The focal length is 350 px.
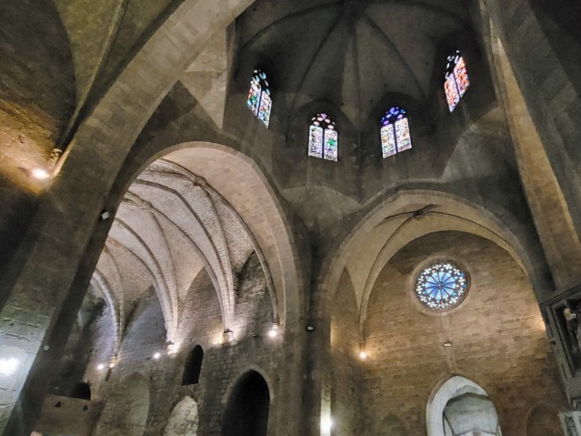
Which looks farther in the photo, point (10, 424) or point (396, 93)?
point (396, 93)

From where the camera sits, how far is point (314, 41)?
42.0ft

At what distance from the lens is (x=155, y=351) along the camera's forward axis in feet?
47.9

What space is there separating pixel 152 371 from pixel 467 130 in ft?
46.2

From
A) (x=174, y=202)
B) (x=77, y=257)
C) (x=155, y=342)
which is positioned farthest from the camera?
(x=155, y=342)

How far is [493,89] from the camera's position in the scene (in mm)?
8080

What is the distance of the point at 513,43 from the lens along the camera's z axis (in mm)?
3196

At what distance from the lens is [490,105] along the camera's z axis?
316 inches

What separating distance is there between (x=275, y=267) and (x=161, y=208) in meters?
4.44

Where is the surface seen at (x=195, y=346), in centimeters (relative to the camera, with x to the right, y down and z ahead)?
(-344, 499, 1348)

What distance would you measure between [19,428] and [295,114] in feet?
34.4

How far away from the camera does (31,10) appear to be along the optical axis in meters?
6.42

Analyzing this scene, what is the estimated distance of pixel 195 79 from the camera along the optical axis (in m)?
8.79

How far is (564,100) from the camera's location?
8.10 ft

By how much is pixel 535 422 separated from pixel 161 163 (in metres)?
13.1

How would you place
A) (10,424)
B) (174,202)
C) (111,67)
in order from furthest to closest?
(174,202) > (111,67) > (10,424)

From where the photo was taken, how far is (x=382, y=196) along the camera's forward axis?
1084cm

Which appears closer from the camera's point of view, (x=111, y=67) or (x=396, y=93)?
(x=111, y=67)

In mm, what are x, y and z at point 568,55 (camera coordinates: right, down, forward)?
(2266, -1307, 2626)

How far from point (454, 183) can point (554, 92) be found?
762 centimetres

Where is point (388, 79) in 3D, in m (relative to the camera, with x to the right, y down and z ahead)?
(3.79, -5.02, 13.01)

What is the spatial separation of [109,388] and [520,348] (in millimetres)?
15858

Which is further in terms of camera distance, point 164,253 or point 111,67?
point 164,253
